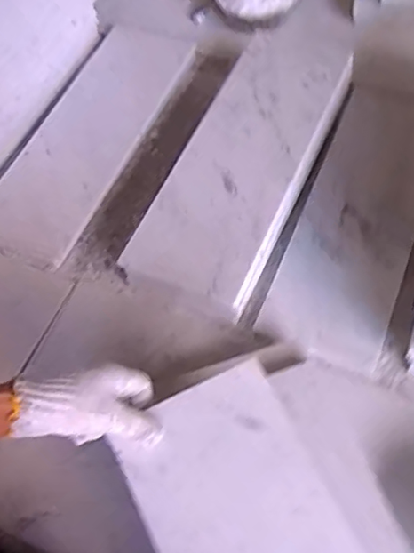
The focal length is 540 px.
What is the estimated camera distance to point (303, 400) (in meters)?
0.539

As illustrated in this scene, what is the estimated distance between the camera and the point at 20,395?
0.421 meters

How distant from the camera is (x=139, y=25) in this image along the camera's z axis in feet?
3.253

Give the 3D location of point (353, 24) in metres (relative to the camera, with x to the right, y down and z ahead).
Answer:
(0.245, -0.422, 0.940)

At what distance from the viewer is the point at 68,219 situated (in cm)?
75.1

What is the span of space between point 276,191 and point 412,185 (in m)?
0.229

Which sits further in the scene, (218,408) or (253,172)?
(253,172)

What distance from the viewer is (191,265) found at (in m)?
0.645

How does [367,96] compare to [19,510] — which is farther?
[367,96]

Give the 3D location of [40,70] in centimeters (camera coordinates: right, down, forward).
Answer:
(-26.0, -32.1, 86.2)

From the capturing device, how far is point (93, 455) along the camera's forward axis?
0.602m

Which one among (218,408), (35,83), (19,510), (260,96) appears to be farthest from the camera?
(35,83)

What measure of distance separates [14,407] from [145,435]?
113mm

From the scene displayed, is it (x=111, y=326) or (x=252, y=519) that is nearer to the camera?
(x=252, y=519)

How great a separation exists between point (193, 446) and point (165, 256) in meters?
0.253

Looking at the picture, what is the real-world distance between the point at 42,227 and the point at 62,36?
33.2 centimetres

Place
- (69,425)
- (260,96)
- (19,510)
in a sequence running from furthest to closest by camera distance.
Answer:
(260,96)
(19,510)
(69,425)

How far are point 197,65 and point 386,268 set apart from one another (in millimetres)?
471

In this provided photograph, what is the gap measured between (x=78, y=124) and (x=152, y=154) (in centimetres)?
12.6

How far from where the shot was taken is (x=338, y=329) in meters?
0.673

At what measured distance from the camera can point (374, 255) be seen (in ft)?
2.375

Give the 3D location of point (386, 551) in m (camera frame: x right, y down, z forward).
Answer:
(0.165, 0.252, 0.485)

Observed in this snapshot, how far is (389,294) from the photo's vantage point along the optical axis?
690mm
